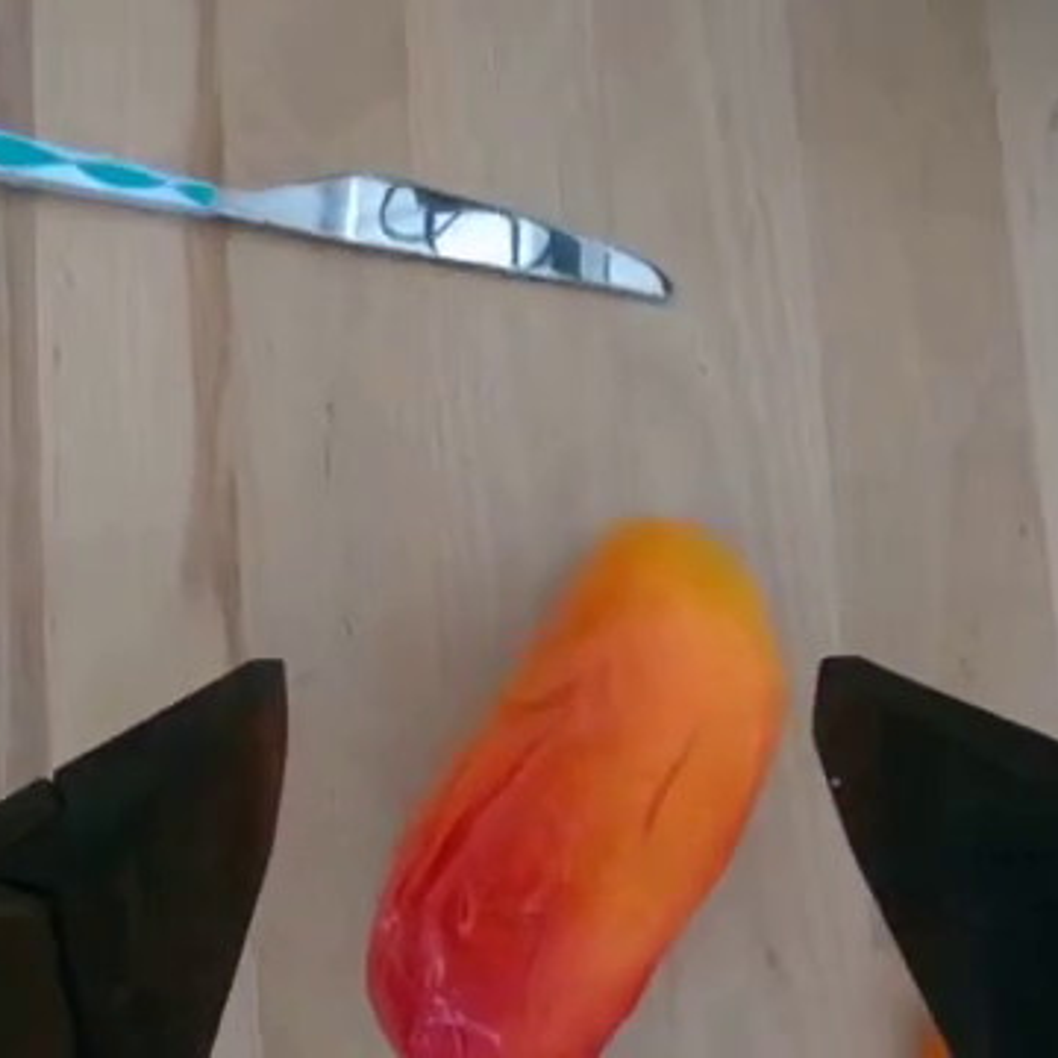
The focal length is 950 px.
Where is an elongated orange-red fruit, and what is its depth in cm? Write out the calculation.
Position in the image: (589, 794)
Edge pixels: (468, 738), (709, 895)
Size in the image = √((709 - 468)² + (895 - 738)²) = 288 px
Actual size ≈ 5.2 cm
Depth = focal length × actual size / size in the image = 950 × 5.2 / 288 = 17.2 cm
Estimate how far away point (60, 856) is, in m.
0.062
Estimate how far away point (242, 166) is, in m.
0.231
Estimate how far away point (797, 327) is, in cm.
22.4
